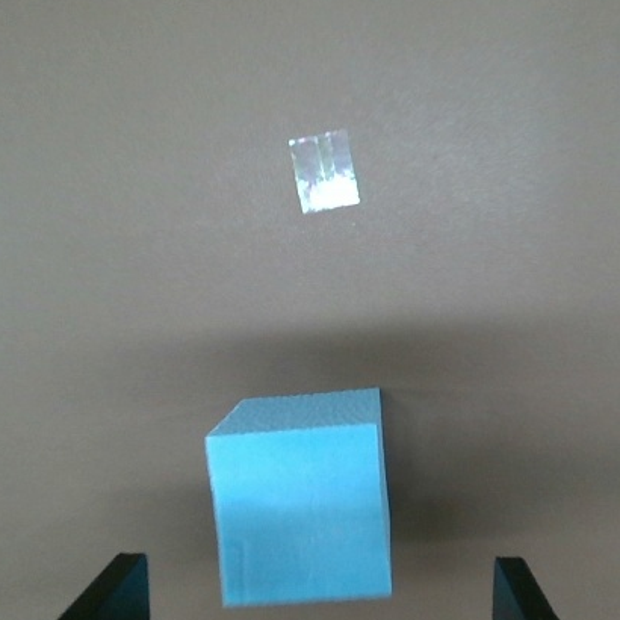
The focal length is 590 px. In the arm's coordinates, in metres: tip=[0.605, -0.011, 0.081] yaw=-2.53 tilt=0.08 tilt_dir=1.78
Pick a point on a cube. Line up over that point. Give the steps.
Cube: at (303, 499)
Where the gripper would land: (330, 529)
Error right in the image ~ -0.008 m
Error up in the image ~ 0.011 m
Image right, in the arm's axes = (cos(yaw), sin(yaw)) = (cos(-2.53), sin(-2.53)) = (-0.819, -0.574)
Image up, in the arm's axes = (-sin(yaw), cos(yaw)) = (0.574, -0.819)
Move = error right * image right + error up * image up = -0.008 * (-0.819, -0.574) + 0.011 * (0.574, -0.819) = (0.013, -0.004) m
New position = tip + move = (0.605, -0.011) + (0.013, -0.004) = (0.618, -0.015) m
Distance to move = sqrt(0.013**2 + (-0.004)**2) = 0.014 m
Lined up before moving (within 0.02 m)? 0.014 < 0.02, so yes
